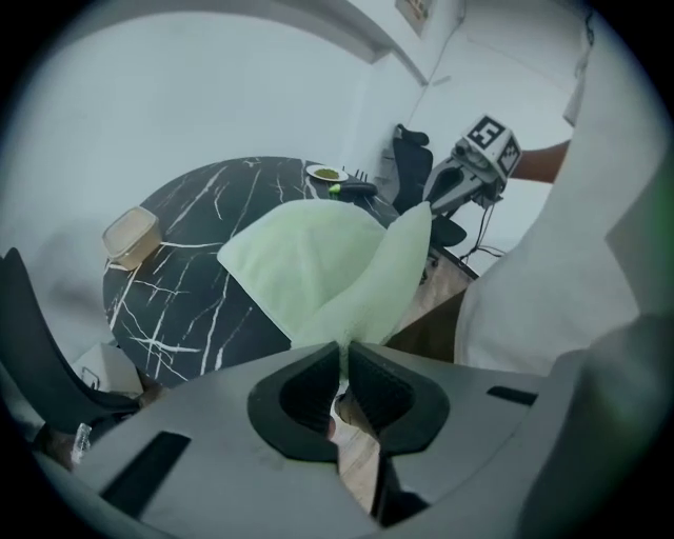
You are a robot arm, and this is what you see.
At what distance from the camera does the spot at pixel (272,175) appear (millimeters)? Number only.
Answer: 456
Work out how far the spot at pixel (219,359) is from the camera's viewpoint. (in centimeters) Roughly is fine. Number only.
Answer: 15
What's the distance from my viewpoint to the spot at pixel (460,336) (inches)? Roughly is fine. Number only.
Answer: 7
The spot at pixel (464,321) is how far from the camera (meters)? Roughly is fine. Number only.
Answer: 0.19
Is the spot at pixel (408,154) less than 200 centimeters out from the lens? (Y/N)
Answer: Y
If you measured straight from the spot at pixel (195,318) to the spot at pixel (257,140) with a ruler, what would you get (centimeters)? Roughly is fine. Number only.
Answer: 79
